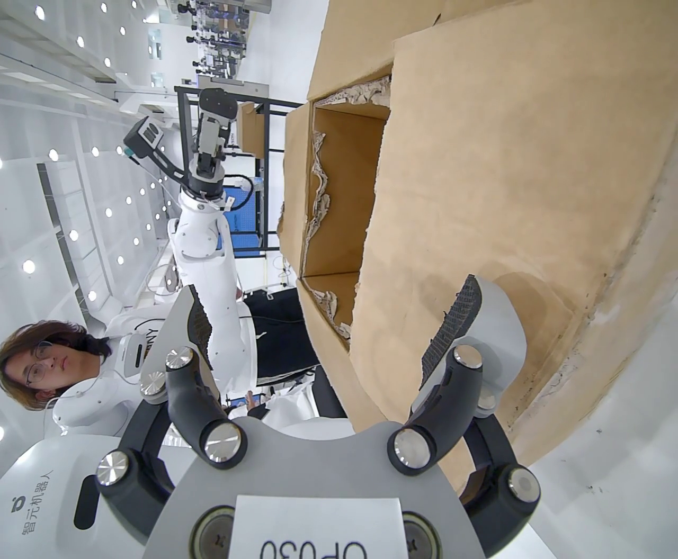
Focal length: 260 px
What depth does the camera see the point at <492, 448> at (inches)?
about 2.7 in
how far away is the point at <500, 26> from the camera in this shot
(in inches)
about 3.4 in
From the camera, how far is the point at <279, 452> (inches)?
about 2.4 in
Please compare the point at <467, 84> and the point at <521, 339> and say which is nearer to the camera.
the point at <521, 339>
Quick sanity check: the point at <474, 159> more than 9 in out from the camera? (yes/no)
no
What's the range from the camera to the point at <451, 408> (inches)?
about 2.5 in
